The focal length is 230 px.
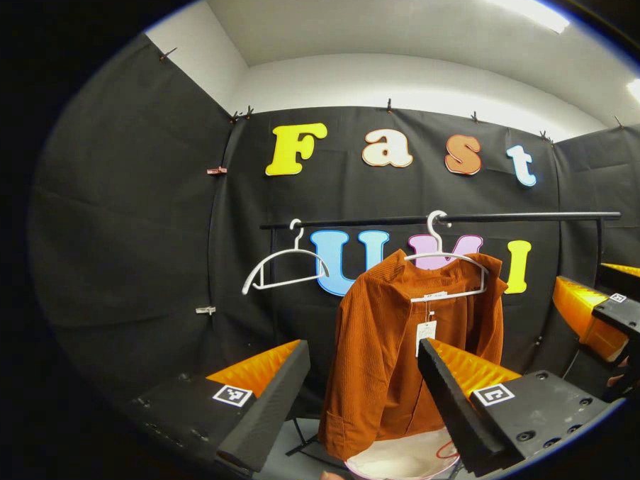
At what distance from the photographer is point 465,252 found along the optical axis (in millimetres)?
833

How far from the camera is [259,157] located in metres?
1.07

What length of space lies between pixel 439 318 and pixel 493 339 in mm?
152

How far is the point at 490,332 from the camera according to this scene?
14.21 inches

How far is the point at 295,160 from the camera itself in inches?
40.74

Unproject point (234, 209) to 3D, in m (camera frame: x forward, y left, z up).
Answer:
(1.061, 0.430, 0.166)

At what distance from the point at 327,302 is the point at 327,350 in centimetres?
27.0

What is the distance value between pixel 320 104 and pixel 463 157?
2.869ft

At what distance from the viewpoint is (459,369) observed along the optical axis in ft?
0.27

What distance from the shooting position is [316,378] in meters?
0.94

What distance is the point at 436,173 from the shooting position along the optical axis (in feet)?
3.02

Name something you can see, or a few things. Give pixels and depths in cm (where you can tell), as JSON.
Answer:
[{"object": "rail", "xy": [448, 218], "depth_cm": 39.4}, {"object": "bare hanger", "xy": [284, 266]}, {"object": "jacket", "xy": [399, 348]}, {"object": "hamper", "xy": [402, 461]}]

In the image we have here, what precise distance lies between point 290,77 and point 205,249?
1350 millimetres

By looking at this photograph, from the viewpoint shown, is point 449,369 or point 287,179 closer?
point 449,369

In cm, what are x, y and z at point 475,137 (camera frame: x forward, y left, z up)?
(87.3, -79.0, 63.4)

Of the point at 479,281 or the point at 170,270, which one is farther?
the point at 170,270

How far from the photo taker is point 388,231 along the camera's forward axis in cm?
92.0
